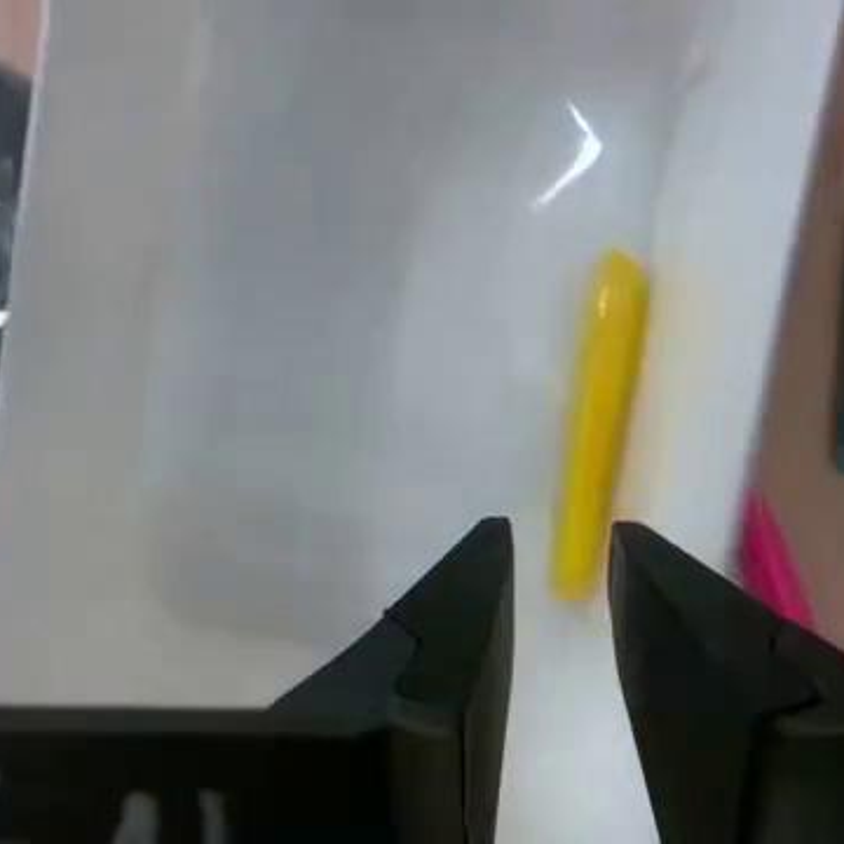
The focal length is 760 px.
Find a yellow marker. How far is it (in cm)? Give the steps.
Location: (622, 282)
Opposite edges: (569, 599), (626, 257)
Span in pixels = sqrt((626 - 569)^2 + (599 - 257)^2) = 347 px
Real span: about 9.0 cm
Depth = focal length * real span / span in pixels = 760 * 9.0 / 347 = 19.7 cm
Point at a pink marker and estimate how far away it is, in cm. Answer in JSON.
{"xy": [767, 570], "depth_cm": 20.0}
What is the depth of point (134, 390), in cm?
19.3
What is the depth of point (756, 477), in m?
0.20
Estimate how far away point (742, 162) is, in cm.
19.4
